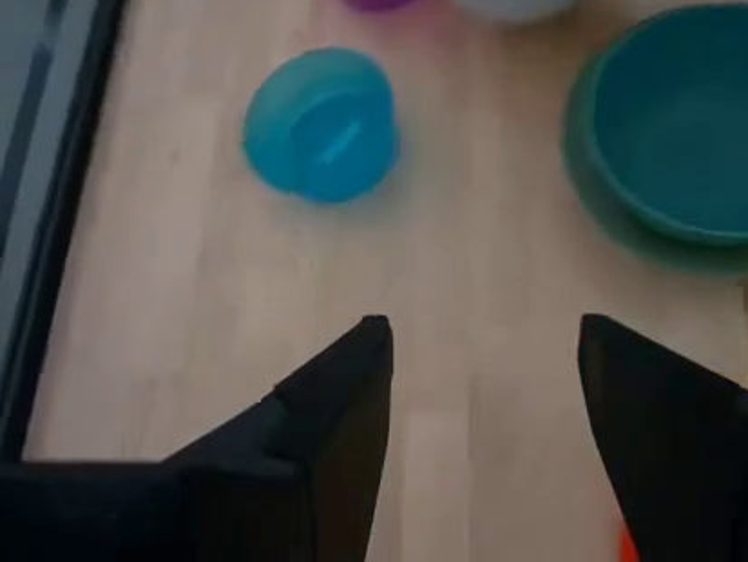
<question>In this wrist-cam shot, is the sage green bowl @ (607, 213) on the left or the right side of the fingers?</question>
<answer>I'd say right.</answer>
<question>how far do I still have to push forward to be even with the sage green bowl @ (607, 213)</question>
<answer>About 224 mm, forward only.</answer>
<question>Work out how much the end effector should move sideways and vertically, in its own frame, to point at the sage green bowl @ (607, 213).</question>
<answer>Shift 85 mm right and 43 mm down.</answer>
